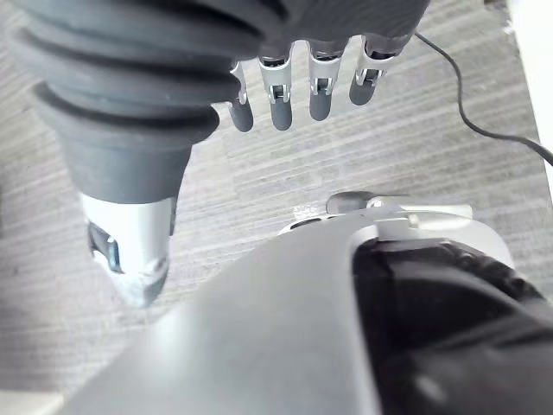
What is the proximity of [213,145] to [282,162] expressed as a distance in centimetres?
20.4

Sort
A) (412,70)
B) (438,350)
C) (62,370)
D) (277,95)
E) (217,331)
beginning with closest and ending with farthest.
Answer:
(217,331), (438,350), (277,95), (412,70), (62,370)

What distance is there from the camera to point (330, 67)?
16.7 cm

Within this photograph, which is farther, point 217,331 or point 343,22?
point 343,22

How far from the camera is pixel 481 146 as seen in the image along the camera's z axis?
0.575 metres

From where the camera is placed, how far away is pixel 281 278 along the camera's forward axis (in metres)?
0.066

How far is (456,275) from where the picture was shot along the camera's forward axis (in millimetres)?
108

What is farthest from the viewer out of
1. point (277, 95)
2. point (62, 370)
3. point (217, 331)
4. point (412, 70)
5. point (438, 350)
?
point (62, 370)

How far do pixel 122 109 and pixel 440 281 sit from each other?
12.0 centimetres

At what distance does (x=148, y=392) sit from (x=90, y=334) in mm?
1047

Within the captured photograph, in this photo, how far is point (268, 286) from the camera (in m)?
0.064

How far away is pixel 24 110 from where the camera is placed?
1.002 meters

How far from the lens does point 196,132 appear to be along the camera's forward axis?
0.063 m

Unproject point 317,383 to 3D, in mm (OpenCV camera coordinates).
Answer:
(12, 40, 64)

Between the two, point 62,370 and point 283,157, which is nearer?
point 283,157

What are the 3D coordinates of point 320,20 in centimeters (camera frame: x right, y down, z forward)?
(1.6, -6.4, 8.5)

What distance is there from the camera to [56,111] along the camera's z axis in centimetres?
5.2

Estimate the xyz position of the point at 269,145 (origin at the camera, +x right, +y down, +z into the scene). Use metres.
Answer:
(-0.002, -0.191, 0.689)

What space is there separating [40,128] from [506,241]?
1477mm

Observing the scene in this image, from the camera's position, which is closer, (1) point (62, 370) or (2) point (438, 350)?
(2) point (438, 350)

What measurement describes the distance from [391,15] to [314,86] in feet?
0.329

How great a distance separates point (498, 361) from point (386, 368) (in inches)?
1.37

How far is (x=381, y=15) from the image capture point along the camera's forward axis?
0.090m
